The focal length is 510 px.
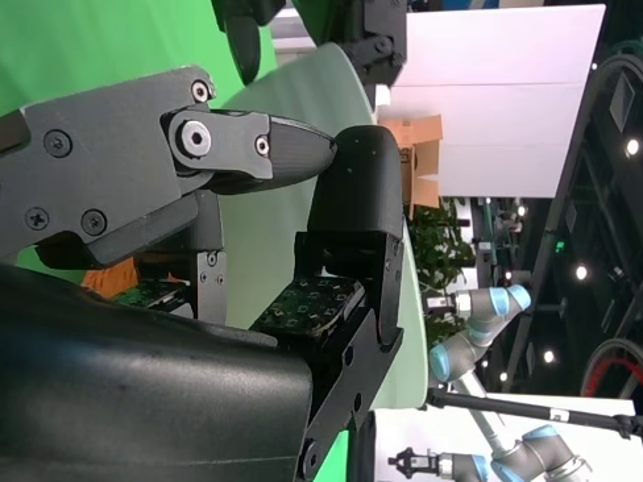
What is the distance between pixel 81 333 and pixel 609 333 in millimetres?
5994

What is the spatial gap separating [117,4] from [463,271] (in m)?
5.108

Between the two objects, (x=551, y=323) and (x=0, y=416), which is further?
(x=551, y=323)

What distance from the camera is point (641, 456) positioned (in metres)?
1.855

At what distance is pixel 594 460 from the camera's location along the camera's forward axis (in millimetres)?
1871

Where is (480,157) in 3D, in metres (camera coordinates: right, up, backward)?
(0.892, 0.470, -2.884)

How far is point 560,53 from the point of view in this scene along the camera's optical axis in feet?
7.875

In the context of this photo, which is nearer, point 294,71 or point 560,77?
point 294,71

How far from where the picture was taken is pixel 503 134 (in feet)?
9.051

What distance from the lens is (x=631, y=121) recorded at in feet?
15.600

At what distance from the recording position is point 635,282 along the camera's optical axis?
15.151 ft

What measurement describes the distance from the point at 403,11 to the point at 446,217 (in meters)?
5.241

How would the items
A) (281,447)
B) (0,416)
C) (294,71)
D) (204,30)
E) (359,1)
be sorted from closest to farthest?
(0,416) < (281,447) < (294,71) < (359,1) < (204,30)

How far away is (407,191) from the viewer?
2625 millimetres

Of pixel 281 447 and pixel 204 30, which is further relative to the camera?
pixel 204 30

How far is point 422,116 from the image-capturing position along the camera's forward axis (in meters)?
2.720

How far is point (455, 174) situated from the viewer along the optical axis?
298.8 centimetres

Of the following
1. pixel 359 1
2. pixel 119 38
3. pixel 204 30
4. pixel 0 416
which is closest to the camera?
pixel 0 416

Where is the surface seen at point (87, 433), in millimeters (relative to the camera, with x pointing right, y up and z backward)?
(-33, -27, -70)

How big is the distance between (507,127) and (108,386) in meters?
2.907

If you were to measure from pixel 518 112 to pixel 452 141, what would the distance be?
0.364 meters

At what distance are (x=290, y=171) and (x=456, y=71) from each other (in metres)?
2.604

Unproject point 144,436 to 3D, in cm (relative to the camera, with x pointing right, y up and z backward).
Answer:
(-2.7, -3.0, -7.6)
